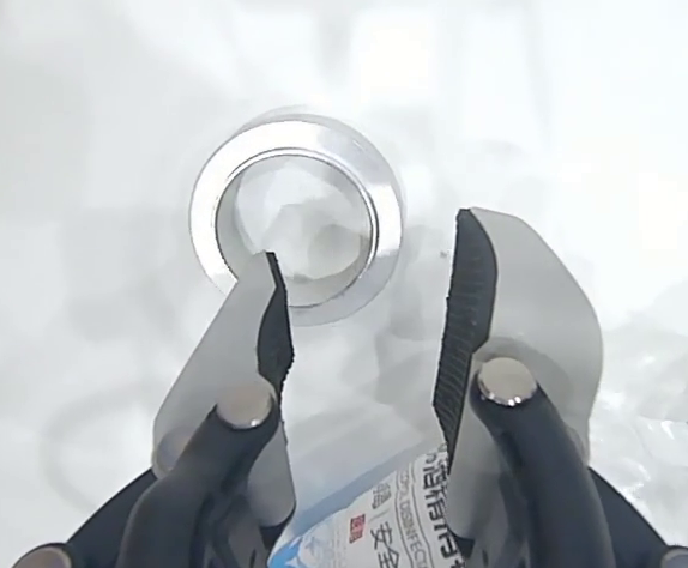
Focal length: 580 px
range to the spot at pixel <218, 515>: 3.1 inches
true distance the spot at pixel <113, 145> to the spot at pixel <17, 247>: 1.6 inches
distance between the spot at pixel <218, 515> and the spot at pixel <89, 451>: 4.8 inches
